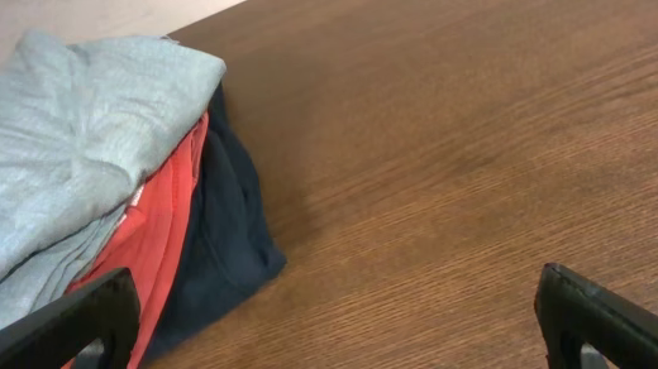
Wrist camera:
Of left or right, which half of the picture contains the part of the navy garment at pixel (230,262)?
left
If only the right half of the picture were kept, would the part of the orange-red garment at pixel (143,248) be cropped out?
yes
